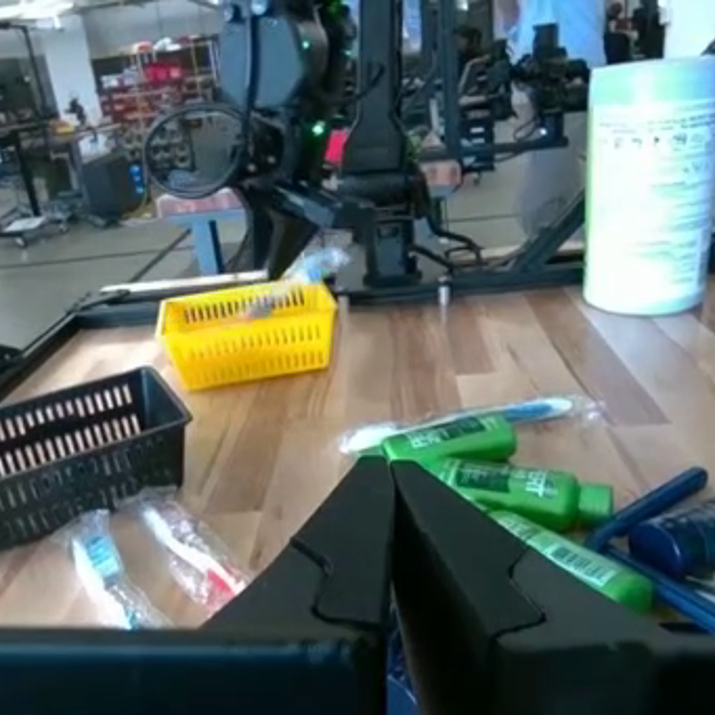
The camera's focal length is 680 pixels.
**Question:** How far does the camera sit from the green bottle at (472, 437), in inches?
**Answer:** Roughly 16in.

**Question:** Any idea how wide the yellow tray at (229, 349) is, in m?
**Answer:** 0.14m, roughly.

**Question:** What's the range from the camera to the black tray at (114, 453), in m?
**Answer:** Maybe 0.41m.

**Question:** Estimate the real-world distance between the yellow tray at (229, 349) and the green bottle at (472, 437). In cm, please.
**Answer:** roughly 24cm

